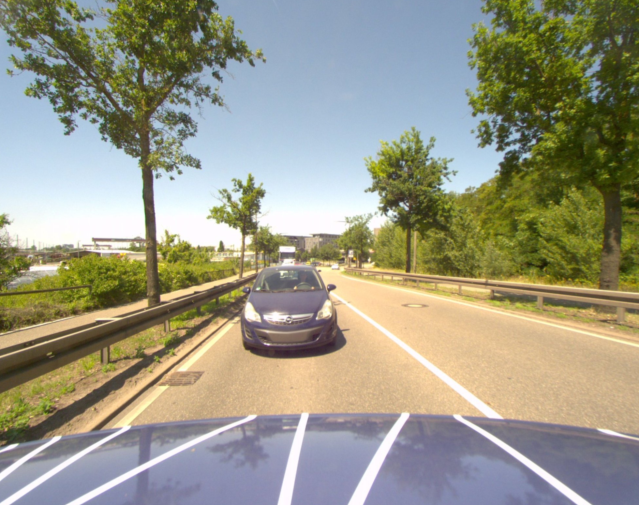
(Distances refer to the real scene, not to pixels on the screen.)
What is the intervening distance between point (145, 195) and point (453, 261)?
22.4 m

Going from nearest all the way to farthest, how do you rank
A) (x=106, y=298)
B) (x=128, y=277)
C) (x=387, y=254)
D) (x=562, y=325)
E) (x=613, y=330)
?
1. (x=613, y=330)
2. (x=562, y=325)
3. (x=106, y=298)
4. (x=128, y=277)
5. (x=387, y=254)

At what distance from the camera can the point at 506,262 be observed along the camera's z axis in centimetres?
2206

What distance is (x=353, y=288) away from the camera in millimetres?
17841

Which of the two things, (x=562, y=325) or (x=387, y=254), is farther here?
(x=387, y=254)

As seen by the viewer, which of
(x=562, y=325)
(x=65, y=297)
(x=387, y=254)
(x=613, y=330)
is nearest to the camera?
(x=613, y=330)

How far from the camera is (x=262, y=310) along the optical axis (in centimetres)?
493

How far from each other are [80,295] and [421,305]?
11.3 m

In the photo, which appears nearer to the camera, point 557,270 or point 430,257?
point 557,270

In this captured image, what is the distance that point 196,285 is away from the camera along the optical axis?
19.0 metres

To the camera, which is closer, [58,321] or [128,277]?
[58,321]

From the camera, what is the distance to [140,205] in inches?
258

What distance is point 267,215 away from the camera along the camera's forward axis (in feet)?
99.8

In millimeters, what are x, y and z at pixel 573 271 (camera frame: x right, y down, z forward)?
(14483, 1122, 17654)

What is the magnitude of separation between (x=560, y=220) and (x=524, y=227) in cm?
648

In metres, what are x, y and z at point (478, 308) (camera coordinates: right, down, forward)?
(5.04, 1.78, 9.63)

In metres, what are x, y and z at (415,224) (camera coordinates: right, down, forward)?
(5.59, -1.62, 17.87)

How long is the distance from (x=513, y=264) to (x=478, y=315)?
55.0 ft

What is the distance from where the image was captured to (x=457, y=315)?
28.4 ft

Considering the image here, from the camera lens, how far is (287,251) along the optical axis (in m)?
45.1

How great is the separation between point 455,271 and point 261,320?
2478cm

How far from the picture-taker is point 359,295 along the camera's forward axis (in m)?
14.4

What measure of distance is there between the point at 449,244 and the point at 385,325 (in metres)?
19.2
